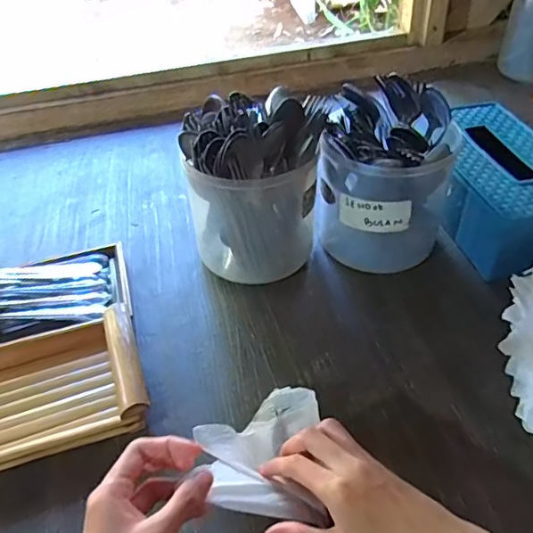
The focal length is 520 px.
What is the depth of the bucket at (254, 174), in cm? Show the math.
Endpoints: (274, 88), (273, 282)
Actual size ≈ 21.1 cm
Size in the image = sqrt((274 - 273)^2 + (282 - 88)^2) = 194 px
Depth = focal length * actual size / size in the image = 520 * 21.1 / 194 = 56.6 cm
